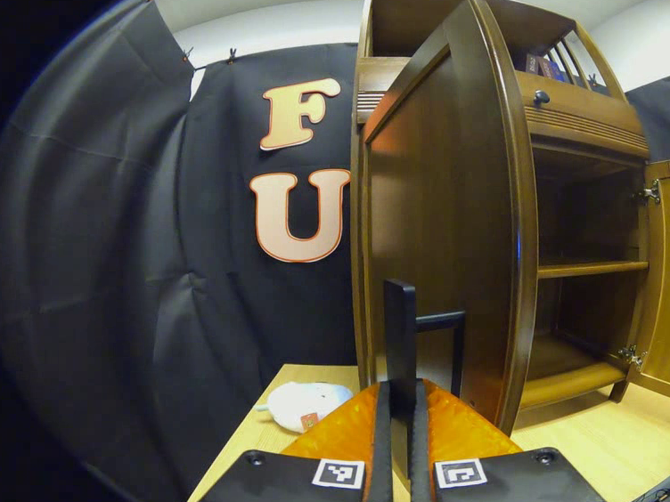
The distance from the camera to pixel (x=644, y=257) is 29.2 cm.
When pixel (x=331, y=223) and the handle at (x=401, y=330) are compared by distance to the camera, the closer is the handle at (x=401, y=330).
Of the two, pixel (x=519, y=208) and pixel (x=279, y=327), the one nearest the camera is pixel (x=519, y=208).
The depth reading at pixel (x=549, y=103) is 29.9 cm.
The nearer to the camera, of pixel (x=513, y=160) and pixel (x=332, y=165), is pixel (x=513, y=160).
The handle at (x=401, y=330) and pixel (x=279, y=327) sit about 88.6 cm from each other.
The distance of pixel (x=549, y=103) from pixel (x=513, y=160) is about 40.1 cm.
